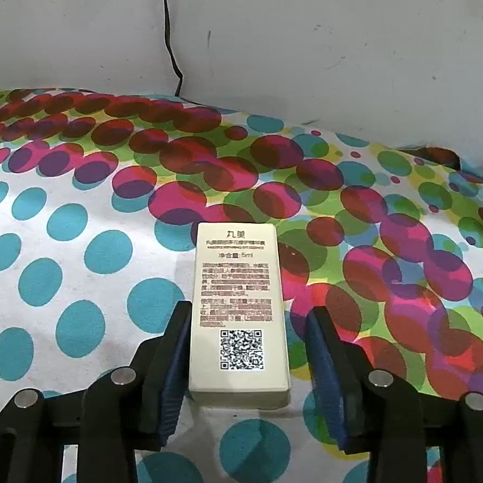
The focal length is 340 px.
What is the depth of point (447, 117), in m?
0.158
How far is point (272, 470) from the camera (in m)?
0.088
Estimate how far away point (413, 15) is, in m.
0.124
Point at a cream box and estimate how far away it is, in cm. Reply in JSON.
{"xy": [238, 310], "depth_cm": 10.4}
